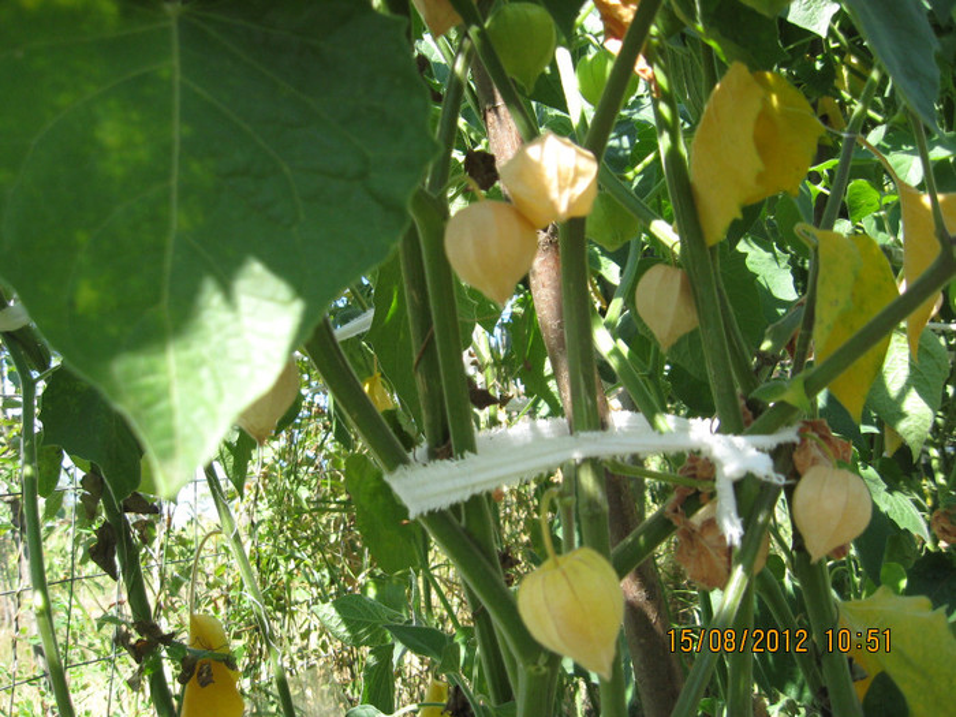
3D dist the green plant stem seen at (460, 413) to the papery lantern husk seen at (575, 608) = 9.1 cm
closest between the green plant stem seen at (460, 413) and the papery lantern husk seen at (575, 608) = the papery lantern husk
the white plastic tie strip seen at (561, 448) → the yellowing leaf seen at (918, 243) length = 14.9 cm
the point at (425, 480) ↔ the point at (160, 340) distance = 14.7 cm
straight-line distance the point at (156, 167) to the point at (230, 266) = 3.4 cm
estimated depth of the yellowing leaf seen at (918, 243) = 48.8 cm
